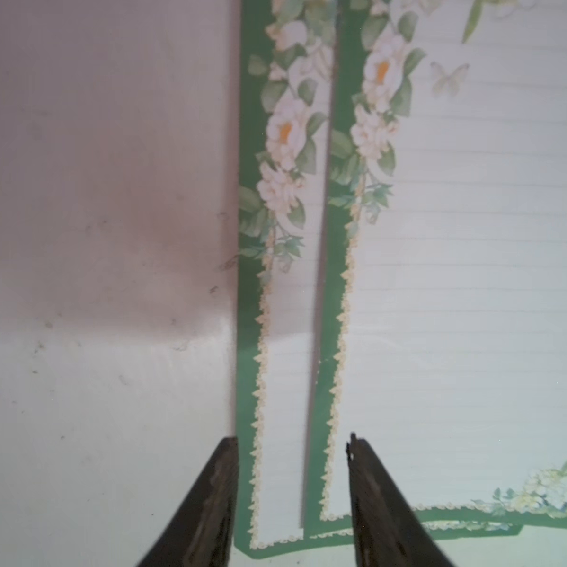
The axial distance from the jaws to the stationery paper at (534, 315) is 4.8 centimeters.
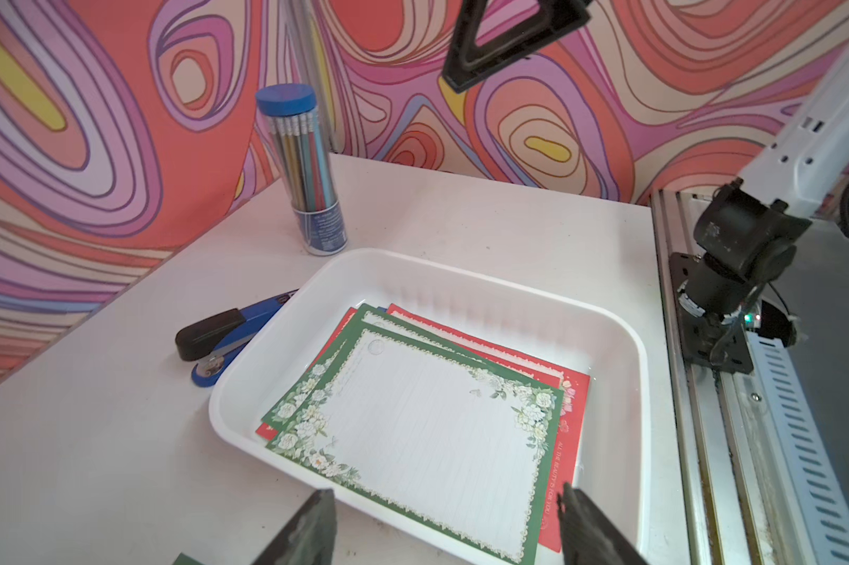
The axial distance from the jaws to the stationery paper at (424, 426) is 20.4 centimeters.
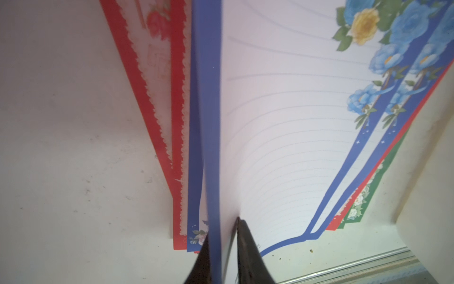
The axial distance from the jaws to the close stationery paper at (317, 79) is 4.8 centimeters.
